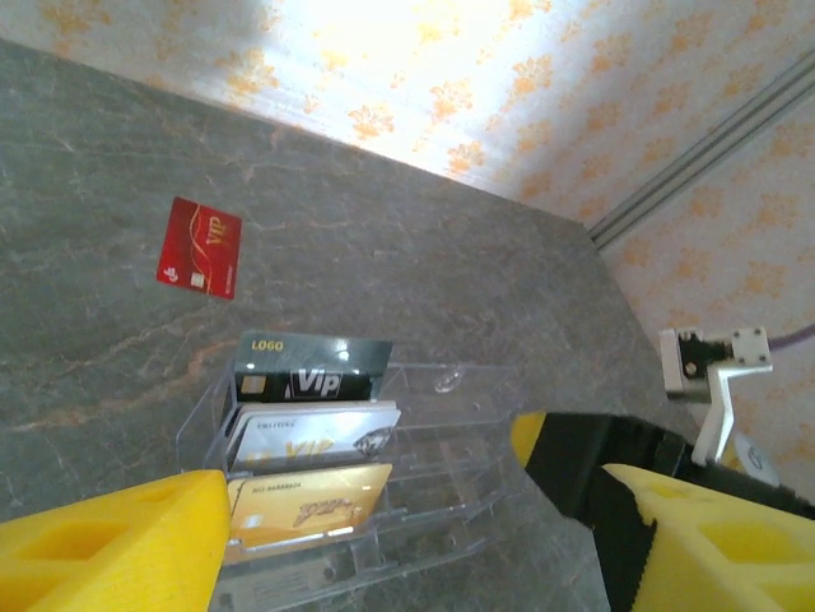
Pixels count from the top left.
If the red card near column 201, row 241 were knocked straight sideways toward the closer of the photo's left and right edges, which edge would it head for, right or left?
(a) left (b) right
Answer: a
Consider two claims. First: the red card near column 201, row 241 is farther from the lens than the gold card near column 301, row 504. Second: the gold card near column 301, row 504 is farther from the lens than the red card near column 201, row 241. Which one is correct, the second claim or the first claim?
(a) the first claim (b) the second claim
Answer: a
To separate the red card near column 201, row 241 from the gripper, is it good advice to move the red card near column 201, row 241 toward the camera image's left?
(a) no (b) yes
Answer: b
